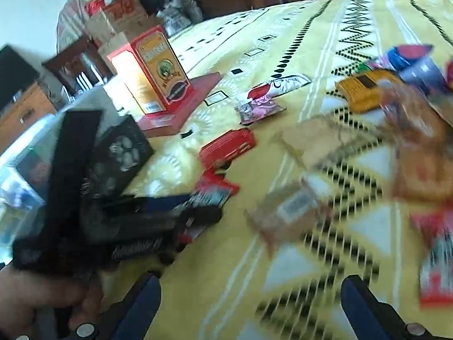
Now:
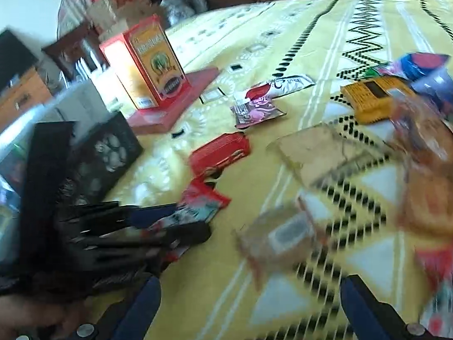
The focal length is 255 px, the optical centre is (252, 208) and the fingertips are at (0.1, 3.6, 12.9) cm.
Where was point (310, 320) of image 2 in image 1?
[319, 281]
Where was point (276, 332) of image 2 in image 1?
[289, 293]
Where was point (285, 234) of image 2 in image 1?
[292, 207]
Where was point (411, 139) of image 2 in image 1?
[399, 121]
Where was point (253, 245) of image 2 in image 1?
[264, 220]
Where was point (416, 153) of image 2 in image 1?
[404, 132]
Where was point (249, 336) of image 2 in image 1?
[265, 298]
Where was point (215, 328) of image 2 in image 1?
[233, 294]
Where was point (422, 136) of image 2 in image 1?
[409, 117]
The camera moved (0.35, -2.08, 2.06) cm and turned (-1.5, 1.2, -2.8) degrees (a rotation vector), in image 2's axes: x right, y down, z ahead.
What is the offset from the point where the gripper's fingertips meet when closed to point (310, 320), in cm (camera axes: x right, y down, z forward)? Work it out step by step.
Same point in image 1: (319, 281)
Lens distortion: too large to triangulate
Depth ~ 13.4 cm
Right of the camera ~ 3.3 cm
Down from the camera ~ 6.4 cm
Offset = (right, down, depth) - fingertips = (3.3, 6.4, 13.4) - (0.1, 3.6, 12.9) = (3.2, 2.8, 0.5) cm
Between the fingers? no
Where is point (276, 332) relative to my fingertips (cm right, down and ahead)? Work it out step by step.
Same point in image 1: (289, 293)
Lens distortion: too large to triangulate
Depth ~ 13.2 cm
Right of the camera ~ 1.4 cm
Down from the camera ~ 7.0 cm
Offset = (right, down, depth) - fingertips = (1.4, 7.0, 13.2) - (0.1, 3.6, 12.9) = (1.3, 3.4, 0.3) cm
Between the fingers? no
